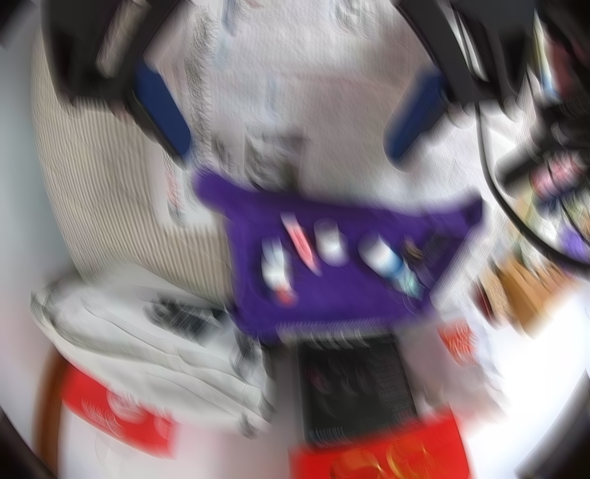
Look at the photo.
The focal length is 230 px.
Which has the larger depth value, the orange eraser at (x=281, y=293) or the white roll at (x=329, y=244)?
orange eraser
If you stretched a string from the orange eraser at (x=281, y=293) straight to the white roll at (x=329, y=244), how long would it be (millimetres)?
107
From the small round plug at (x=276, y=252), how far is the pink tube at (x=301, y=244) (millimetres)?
32
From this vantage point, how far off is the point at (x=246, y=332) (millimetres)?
322
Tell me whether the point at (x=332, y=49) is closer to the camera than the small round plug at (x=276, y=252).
Yes.
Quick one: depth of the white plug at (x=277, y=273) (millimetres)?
280
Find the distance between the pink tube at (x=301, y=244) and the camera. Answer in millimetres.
273
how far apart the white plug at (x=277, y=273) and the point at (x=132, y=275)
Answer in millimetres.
215
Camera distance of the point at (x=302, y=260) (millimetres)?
303
